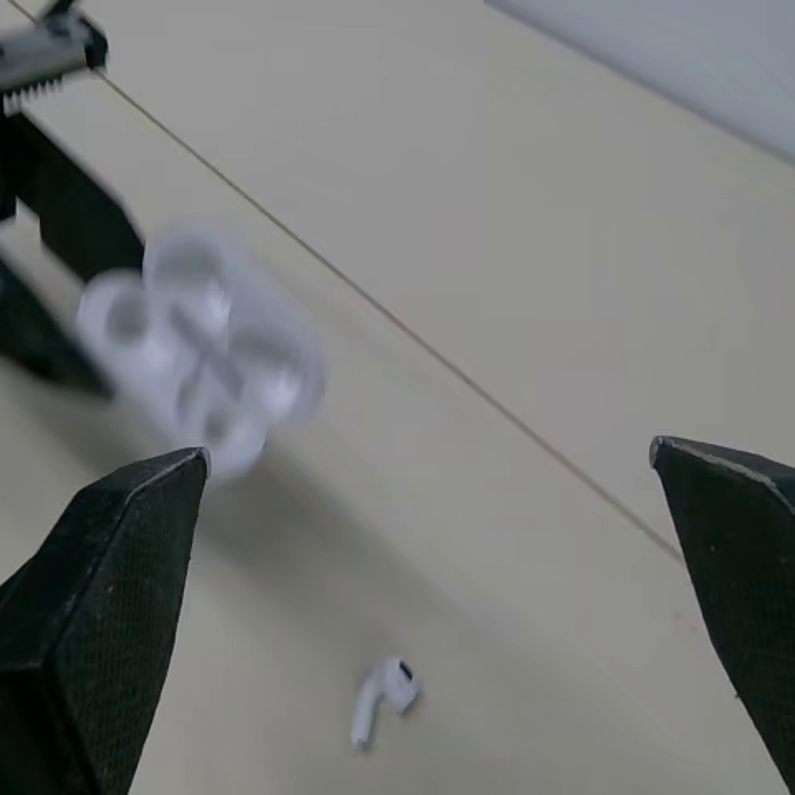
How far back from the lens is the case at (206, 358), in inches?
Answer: 5.9 in
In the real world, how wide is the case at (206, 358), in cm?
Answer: 4.3 cm
